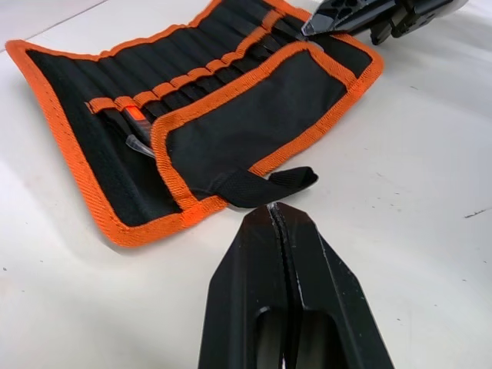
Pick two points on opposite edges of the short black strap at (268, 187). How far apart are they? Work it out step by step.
True size ~ 5.4 cm
Opposite edges: (210, 189), (309, 186)
Apparent size = sqrt((309 - 210)**2 + (189 - 186)**2) = 99 px
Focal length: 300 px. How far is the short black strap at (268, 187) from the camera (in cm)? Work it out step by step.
Depth = focal length * true size / apparent size = 300 * 5.4 / 99 = 16.4 cm
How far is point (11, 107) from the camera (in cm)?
19.2
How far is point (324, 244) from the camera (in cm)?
7.3
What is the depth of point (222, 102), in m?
0.193
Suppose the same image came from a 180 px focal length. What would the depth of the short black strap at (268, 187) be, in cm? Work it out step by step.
Depth = focal length * true size / apparent size = 180 * 5.4 / 99 = 9.8 cm
